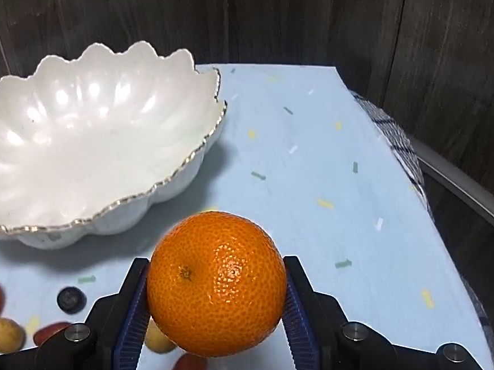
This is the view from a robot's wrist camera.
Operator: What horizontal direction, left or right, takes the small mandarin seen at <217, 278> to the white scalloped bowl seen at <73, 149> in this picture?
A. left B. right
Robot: A.
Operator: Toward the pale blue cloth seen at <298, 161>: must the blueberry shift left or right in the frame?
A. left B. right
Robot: B.
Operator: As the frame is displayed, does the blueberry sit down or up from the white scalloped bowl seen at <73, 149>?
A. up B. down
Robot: B.
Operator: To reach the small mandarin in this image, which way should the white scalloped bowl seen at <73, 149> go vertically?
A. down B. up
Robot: A.
